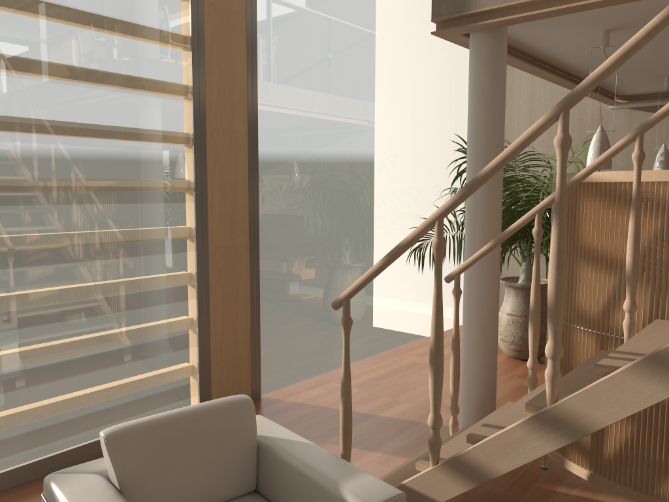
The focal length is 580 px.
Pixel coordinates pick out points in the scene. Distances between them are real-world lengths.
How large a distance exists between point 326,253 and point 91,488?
3137mm

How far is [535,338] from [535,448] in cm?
102

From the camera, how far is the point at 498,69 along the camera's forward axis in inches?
123

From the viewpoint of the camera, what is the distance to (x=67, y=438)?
324 centimetres

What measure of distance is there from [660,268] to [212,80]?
2844 millimetres

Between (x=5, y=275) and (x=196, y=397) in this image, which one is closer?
(x=5, y=275)

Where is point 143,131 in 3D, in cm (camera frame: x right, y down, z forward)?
(-114, -72, 347)

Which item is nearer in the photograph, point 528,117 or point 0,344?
point 0,344

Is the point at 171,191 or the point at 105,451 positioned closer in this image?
the point at 105,451

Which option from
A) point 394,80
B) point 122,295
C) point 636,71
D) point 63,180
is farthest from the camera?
point 394,80

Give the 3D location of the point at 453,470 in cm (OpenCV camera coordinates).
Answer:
(42, 78, 205)

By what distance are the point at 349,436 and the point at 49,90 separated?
2.33 meters

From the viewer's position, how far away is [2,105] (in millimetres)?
2874

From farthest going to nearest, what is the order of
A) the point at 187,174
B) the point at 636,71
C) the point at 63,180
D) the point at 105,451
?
the point at 636,71 → the point at 187,174 → the point at 63,180 → the point at 105,451

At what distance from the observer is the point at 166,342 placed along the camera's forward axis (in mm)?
3692

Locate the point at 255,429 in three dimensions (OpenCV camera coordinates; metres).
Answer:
(-0.31, 0.70, 2.26)

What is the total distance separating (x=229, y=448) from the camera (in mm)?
2171

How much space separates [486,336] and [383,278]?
229 centimetres

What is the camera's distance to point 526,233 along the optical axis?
5.27m

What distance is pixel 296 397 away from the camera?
172 inches

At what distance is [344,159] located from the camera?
16.2 ft

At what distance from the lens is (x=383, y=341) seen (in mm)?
5584

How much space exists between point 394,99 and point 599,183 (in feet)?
9.74
